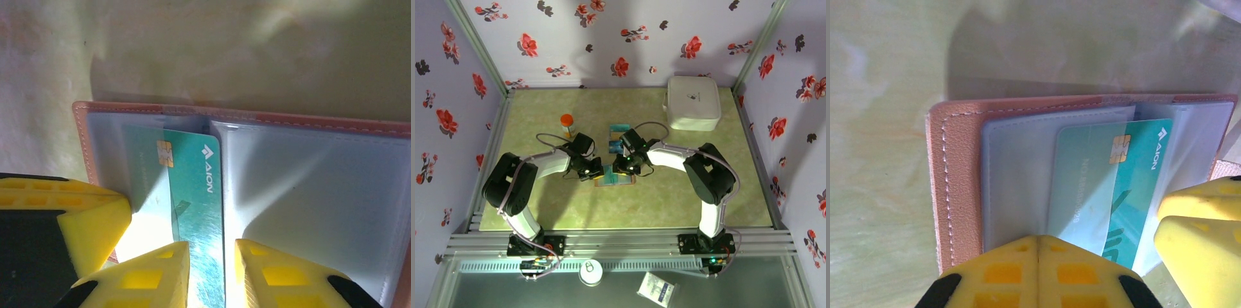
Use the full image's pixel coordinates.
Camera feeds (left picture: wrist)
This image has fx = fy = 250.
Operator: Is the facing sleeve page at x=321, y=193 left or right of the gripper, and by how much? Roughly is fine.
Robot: 4 centimeters to the right
